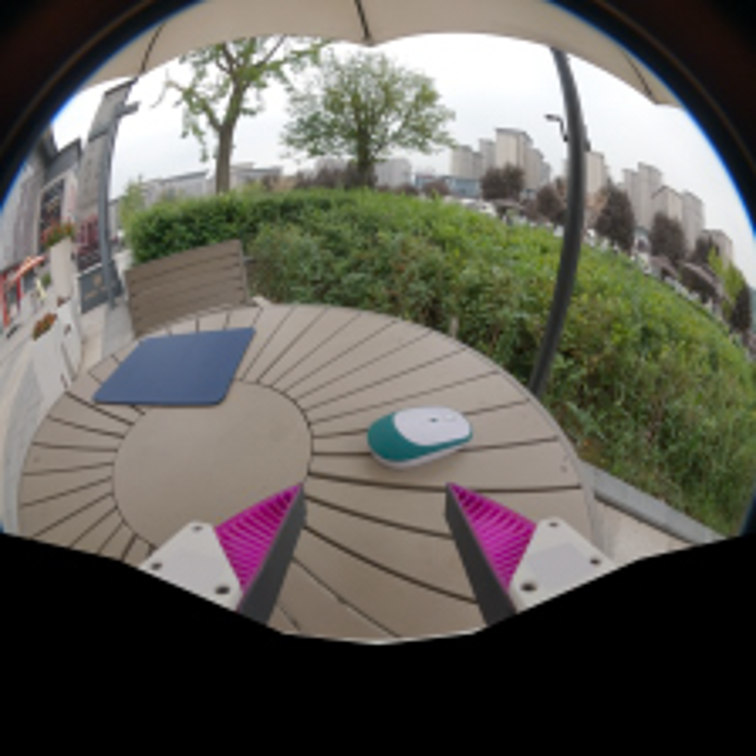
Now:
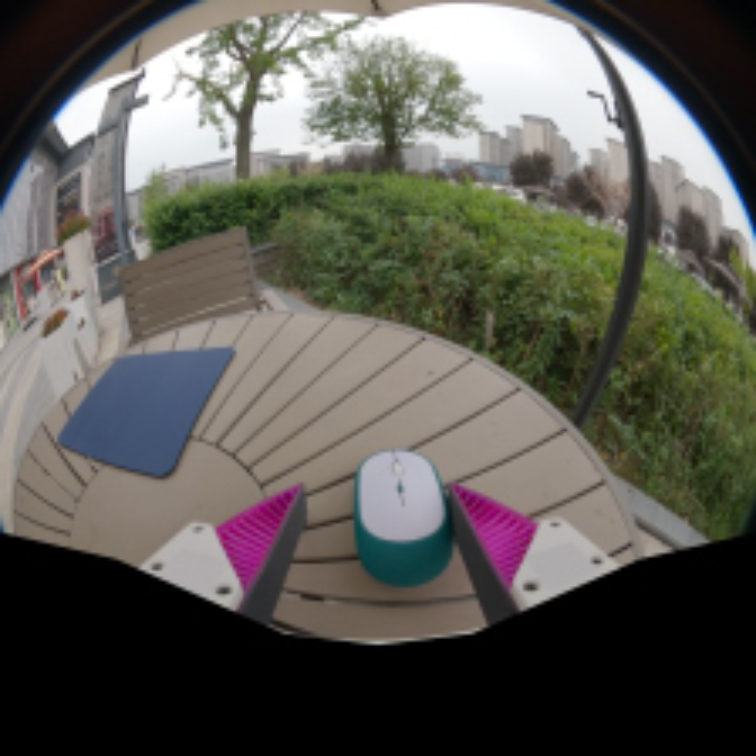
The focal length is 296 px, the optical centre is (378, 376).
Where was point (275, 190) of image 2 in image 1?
[253, 205]
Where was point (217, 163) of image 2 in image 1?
[192, 175]
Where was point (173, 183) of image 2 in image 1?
[150, 194]
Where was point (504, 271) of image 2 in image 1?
[467, 281]
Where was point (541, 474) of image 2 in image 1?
[479, 396]
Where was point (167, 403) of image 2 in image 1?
[204, 365]
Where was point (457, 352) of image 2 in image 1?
[419, 331]
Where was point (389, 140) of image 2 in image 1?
[363, 156]
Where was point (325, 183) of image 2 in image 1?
[301, 199]
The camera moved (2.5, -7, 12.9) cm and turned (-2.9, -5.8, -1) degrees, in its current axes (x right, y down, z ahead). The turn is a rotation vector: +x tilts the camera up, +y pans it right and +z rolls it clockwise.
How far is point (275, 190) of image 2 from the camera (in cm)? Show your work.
In image 1: (253, 205)
Lens distortion: too large to triangulate
Depth: about 273.4 cm
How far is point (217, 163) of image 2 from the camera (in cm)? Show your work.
In image 1: (192, 175)
Lens distortion: too large to triangulate
Depth: about 341.8 cm
